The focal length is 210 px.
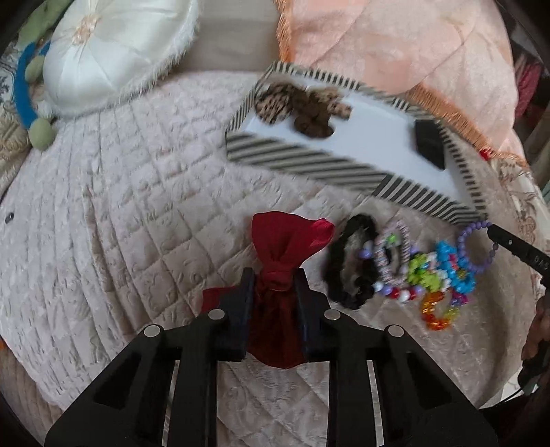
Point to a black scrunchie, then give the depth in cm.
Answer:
[347,268], 15.4 cm

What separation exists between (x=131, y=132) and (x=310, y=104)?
232 millimetres

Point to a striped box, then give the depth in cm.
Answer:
[309, 169], 18.4 cm

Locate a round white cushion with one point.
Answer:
(113, 51)

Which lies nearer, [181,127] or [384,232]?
[384,232]

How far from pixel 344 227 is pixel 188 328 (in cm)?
13.3

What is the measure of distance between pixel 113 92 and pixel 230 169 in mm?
280

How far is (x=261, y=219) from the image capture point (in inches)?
5.24

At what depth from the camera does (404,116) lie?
0.966ft

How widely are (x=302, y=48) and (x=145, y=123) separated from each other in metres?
0.31

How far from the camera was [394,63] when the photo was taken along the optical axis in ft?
0.90

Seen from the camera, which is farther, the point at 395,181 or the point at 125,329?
the point at 395,181

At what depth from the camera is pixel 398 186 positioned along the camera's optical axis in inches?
6.77

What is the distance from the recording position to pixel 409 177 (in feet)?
0.71

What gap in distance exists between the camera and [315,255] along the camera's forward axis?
6.18 inches

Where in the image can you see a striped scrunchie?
(395, 254)

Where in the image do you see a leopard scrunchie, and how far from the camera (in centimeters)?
[275,100], 22.8 centimeters

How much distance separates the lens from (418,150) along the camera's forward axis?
0.25 m

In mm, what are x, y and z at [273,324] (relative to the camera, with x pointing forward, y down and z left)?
(100, 51, -1)

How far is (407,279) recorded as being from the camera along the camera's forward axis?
0.488ft

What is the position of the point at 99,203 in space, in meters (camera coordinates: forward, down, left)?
(0.157, -0.022, 0.170)

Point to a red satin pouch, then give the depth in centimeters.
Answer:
(280, 248), 12.1 centimeters

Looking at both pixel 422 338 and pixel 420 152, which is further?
pixel 420 152
